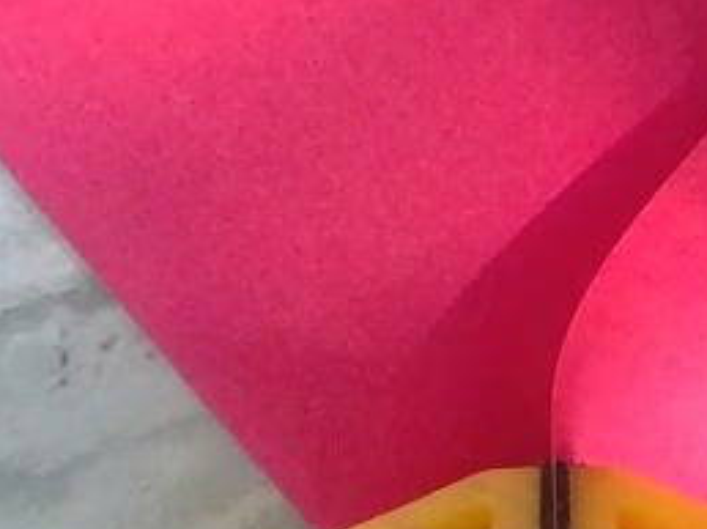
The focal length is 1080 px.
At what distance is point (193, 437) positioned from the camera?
9.4cm

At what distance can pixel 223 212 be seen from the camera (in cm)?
9.0

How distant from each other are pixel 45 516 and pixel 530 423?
4.0cm

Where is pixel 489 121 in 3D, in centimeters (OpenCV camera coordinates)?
(1.1, -1.2, 9.0)

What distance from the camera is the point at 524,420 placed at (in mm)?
96

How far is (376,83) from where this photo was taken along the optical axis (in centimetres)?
8.9

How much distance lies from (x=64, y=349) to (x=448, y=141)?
0.035 metres

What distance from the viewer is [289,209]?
9.0 cm

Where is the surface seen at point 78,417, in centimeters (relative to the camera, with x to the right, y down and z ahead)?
(-2.1, 1.2, 9.3)

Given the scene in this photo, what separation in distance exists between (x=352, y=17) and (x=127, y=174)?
22 millimetres

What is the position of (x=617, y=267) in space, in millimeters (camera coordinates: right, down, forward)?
(23, 0, 94)

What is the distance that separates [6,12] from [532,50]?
41 mm

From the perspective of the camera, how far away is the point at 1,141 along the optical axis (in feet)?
0.286

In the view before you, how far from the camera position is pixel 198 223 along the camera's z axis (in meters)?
0.090

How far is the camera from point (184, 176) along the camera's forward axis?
8.9cm

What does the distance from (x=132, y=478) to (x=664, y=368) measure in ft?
0.151

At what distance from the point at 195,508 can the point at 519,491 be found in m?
0.027

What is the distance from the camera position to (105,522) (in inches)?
3.72
